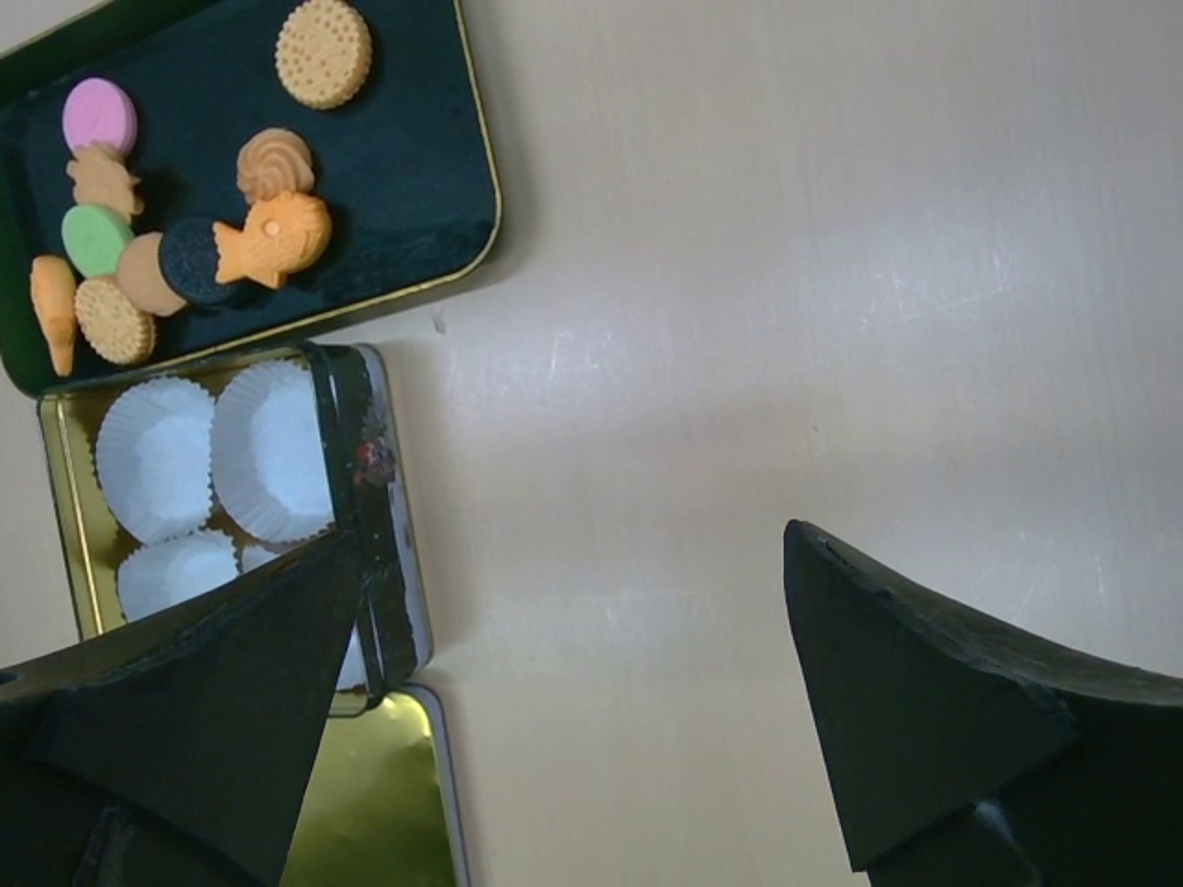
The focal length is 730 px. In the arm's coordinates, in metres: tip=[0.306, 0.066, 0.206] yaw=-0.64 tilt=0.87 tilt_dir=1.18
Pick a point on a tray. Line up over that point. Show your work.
Tray: pixel (409, 185)
Spot straight below the gripper: (705, 475)
Error right in the picture ≈ -0.138 m
Error up in the picture ≈ 0.138 m
Picture right, in the arm's axes = (cos(yaw), sin(yaw)) = (cos(-0.64), sin(-0.64)) = (0.802, -0.597)
Picture up, in the arm's axes = (-sin(yaw), cos(yaw)) = (0.597, 0.802)
Move = error right × picture right + error up × picture up = -0.138 × (0.802, -0.597) + 0.138 × (0.597, 0.802) = (-0.028, 0.193) m
Goal = tip + move = (0.306, 0.066) + (-0.028, 0.193) = (0.278, 0.259) m
Distance to move = √((-0.028)² + 0.193²) = 0.195 m
Lined up before the move (within 0.02 m)? 0.195 ≥ 0.02, so no
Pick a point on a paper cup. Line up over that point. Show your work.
Paper cup: pixel (268, 457)
Spot straight below the gripper: (705, 475)
Error right in the picture ≈ -0.225 m
Error up in the picture ≈ 0.008 m
Picture right, in the arm's axes = (cos(yaw), sin(yaw)) = (cos(-0.64), sin(-0.64)) = (0.802, -0.597)
Picture up, in the arm's axes = (-sin(yaw), cos(yaw)) = (0.597, 0.802)
Move = error right × picture right + error up × picture up = -0.225 × (0.802, -0.597) + 0.008 × (0.597, 0.802) = (-0.176, 0.141) m
Goal = tip + move = (0.306, 0.066) + (-0.176, 0.141) = (0.130, 0.207) m
Distance to move = √((-0.176)² + 0.141²) = 0.226 m
Lined up before the move (within 0.02 m)? 0.226 ≥ 0.02, so no
